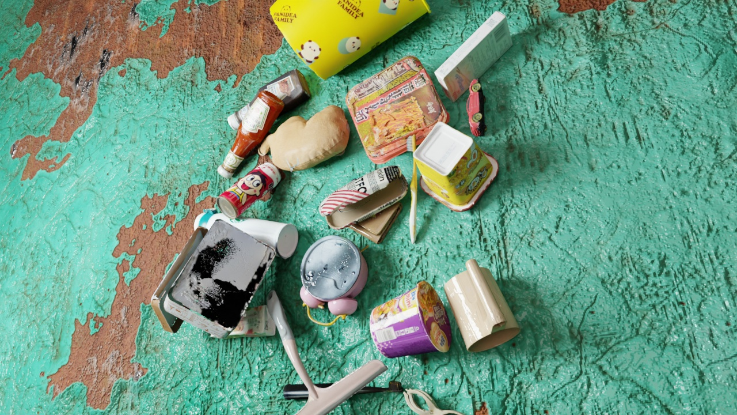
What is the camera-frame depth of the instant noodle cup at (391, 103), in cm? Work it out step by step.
Edge pixels: (356, 130), (435, 87)
Real size parallel to the image plane ≈ 16.8 cm
Size in the image = √((435 − 356)² + (130 − 87)²) = 90 px
Focal length ≈ 530 px
Depth = focal length × real size ÷ size in the image = 530 × 16.8 ÷ 90 = 98.9 cm
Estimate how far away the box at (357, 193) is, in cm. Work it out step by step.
Edge pixels: (325, 216), (404, 177)
Real size parallel to the image plane ≈ 16.0 cm
Size in the image = √((404 − 325)² + (216 − 177)²) = 88 px
Depth = focal length × real size ÷ size in the image = 530 × 16.0 ÷ 88 = 96.4 cm
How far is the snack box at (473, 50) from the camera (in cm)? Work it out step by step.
Edge pixels: (442, 88), (507, 24)
Real size parallel to the image plane ≈ 16.8 cm
Size in the image = √((507 − 442)² + (88 − 24)²) = 91 px
Depth = focal length × real size ÷ size in the image = 530 × 16.8 ÷ 91 = 97.8 cm
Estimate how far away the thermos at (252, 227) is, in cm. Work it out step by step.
Edge pixels: (199, 214), (296, 246)
Real size parallel to the image plane ≈ 20.5 cm
Size in the image = √((296 − 199)² + (246 − 214)²) = 102 px
Depth = focal length × real size ÷ size in the image = 530 × 20.5 ÷ 102 = 106.5 cm
